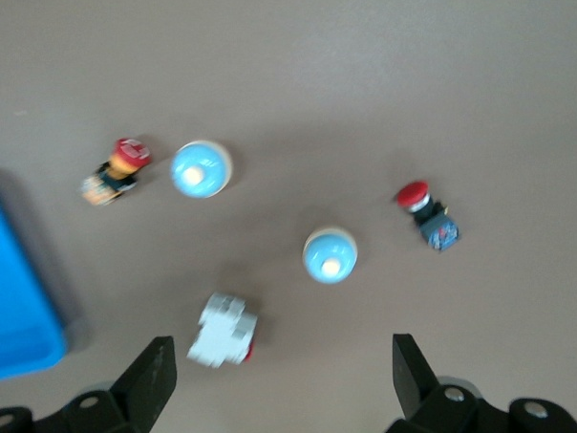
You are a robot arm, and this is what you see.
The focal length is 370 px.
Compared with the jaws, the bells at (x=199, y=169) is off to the left.
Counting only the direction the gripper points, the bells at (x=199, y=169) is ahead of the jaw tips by 23.7 cm.
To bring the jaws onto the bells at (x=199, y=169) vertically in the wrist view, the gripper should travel 7.2 cm up.
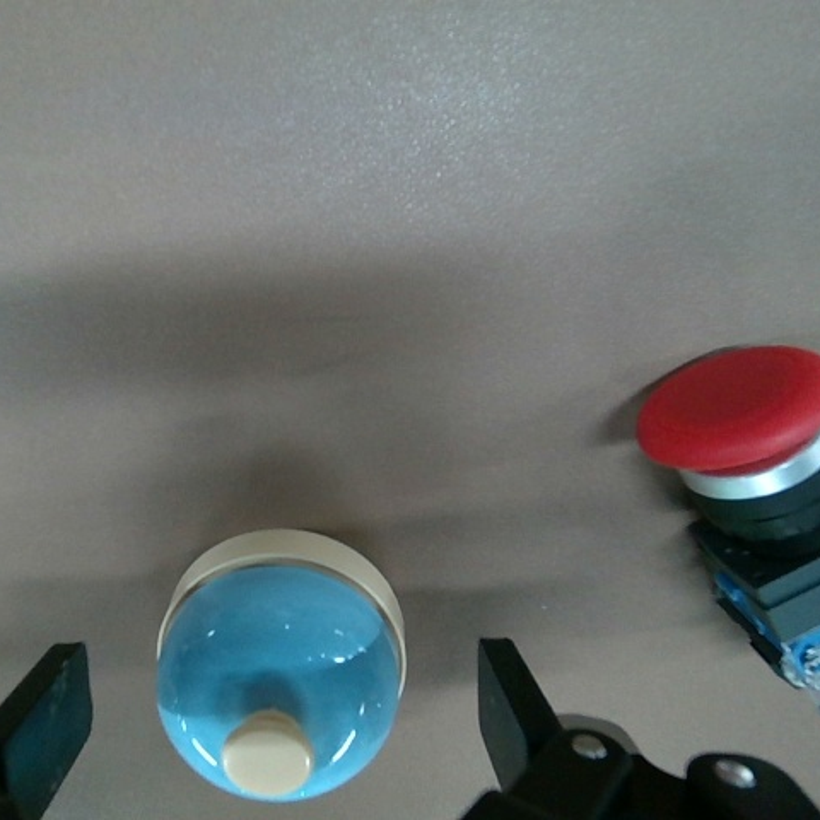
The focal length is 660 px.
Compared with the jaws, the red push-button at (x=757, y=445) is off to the right.
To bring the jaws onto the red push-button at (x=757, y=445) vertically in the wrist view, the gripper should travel 5.8 cm up.
